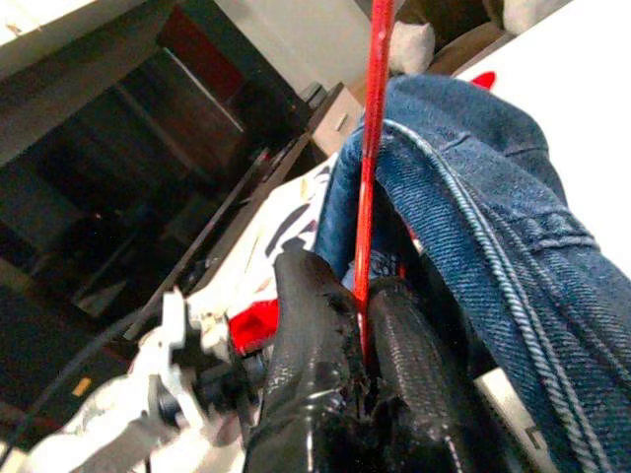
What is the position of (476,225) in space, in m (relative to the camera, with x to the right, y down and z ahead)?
(0.031, -0.002, 0.078)

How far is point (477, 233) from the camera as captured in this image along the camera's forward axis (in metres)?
0.08

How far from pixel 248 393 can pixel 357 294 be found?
287 mm

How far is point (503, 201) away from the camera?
8.9 cm

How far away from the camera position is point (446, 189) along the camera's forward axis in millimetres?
85

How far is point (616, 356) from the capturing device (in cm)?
6.3

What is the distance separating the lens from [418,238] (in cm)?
8.8

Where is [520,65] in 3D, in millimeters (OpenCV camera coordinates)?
(267, -224, 518)

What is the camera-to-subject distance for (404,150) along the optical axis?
0.312 ft

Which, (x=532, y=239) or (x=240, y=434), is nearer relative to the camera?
(x=532, y=239)

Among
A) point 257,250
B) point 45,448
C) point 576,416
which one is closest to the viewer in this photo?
point 576,416

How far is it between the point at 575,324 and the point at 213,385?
301mm

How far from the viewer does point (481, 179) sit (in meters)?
0.10

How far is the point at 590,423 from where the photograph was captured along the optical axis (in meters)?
0.06

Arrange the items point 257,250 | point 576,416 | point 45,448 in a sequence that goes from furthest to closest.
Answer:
point 257,250 → point 45,448 → point 576,416

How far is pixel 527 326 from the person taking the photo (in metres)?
0.07

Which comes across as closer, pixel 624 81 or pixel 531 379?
pixel 531 379

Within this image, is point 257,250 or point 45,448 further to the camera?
point 257,250

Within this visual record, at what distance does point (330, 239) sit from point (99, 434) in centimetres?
28.1

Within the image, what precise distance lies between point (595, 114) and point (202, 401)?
0.42 metres

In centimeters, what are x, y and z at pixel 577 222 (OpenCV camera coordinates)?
(5.7, -0.3, 8.6)

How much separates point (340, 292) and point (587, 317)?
0.04 m

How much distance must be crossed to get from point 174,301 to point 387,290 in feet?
0.78
